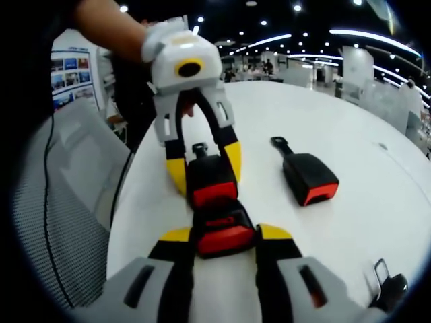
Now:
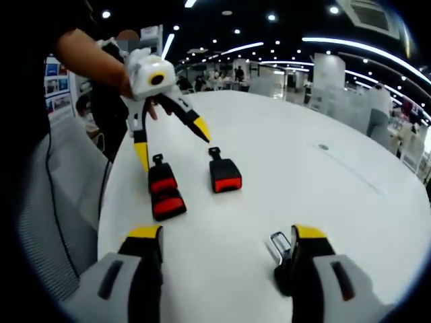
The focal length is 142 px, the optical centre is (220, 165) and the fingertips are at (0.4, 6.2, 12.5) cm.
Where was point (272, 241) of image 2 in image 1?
[375, 271]
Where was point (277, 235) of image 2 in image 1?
[379, 263]
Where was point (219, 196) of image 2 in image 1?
[306, 209]
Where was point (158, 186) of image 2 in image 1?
[206, 194]
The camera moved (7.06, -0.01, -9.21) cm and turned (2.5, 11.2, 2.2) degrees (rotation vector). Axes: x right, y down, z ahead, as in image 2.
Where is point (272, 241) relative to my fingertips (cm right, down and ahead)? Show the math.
Same point in image 1: (375, 271)
Lens distortion: too large to triangulate
Depth: about 15.7 cm
Right of the camera: about 6.8 cm
Down from the camera: about 10.0 cm
From the fingertips = (right, down, depth) - fingertips = (6.8, 10.0, 15.7) - (0.4, 6.2, 12.5) = (6.4, 3.8, 3.2) cm
Is that point where the fingertips would close? no
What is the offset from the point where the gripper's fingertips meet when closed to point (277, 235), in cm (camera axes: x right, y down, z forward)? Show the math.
Same point in image 1: (379, 263)
Lens distortion: too large to triangulate
Depth: about 16.3 cm
Right of the camera: about 7.7 cm
Down from the camera: about 9.5 cm
From the fingertips = (right, down, depth) - fingertips = (7.7, 9.5, 16.3) - (0.4, 6.2, 12.5) = (7.3, 3.3, 3.8) cm
Is that point where the fingertips would close? no
